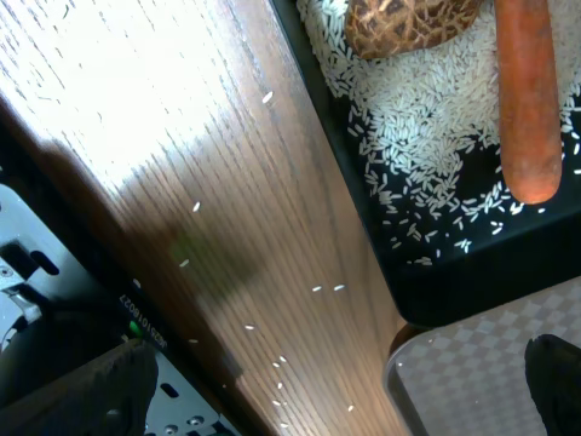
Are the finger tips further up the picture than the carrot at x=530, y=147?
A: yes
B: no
B: no
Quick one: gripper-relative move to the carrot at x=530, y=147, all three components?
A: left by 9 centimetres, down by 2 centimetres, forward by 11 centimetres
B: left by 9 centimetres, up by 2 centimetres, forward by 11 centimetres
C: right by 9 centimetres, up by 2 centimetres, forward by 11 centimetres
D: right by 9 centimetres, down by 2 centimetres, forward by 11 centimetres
C: right by 9 centimetres, up by 2 centimetres, forward by 11 centimetres
